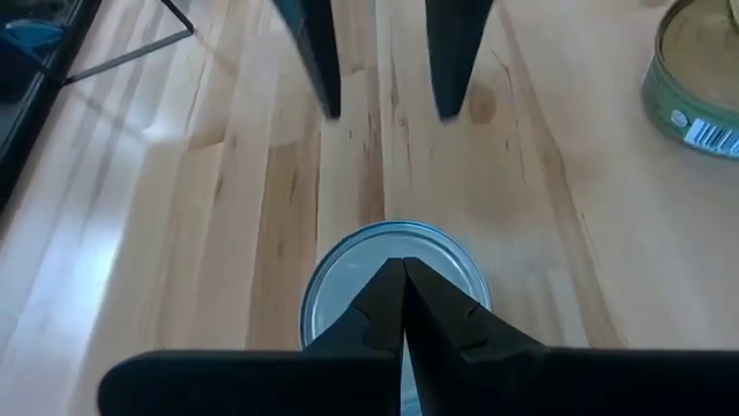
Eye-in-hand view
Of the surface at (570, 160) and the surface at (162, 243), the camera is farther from the surface at (162, 243).
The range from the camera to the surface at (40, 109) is 17.0 inches.
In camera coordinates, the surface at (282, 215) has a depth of 9.6 inches.
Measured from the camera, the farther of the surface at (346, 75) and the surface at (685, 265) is the surface at (346, 75).
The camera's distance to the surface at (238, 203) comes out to 10.4 inches.
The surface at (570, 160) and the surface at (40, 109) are 21.7 inches apart.
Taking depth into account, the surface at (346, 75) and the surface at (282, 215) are 4.6 inches apart.
